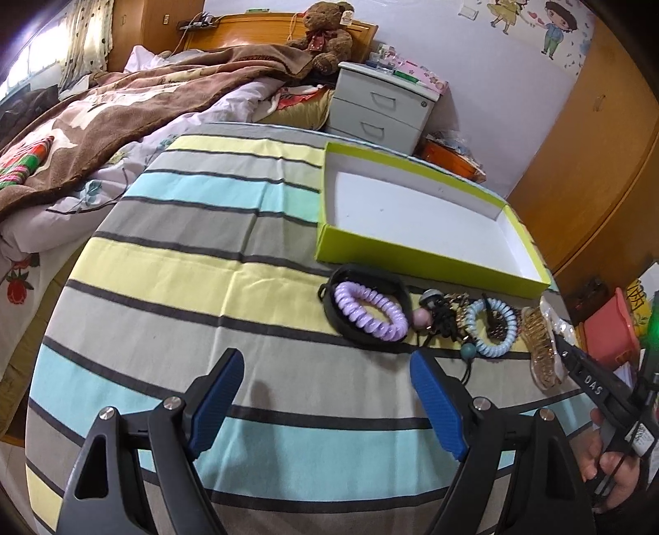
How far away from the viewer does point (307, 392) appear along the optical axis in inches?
5.29

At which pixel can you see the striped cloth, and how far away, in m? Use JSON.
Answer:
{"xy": [205, 288], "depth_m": 0.155}

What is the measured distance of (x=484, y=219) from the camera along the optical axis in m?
0.306

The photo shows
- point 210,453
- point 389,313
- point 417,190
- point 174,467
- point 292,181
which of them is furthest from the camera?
point 417,190

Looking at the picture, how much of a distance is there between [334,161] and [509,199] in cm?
138.1

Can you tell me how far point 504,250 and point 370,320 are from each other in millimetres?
267

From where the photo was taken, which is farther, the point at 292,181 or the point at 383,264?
the point at 292,181

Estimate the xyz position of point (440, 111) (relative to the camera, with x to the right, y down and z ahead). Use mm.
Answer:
(614, -917, 1016)

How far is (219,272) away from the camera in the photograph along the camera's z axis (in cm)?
16.4

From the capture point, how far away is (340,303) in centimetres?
14.2

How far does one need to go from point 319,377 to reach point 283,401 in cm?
2.6

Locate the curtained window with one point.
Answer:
[49,61]

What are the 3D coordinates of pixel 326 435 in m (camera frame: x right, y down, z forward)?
(0.001, 0.084, 0.122)

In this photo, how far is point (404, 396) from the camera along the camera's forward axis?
0.473 ft

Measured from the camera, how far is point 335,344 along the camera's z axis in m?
0.155

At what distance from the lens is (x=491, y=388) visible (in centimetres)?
15.8

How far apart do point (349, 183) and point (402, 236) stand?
0.087 meters

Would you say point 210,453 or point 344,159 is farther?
point 344,159

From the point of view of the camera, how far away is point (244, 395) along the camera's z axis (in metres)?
0.124
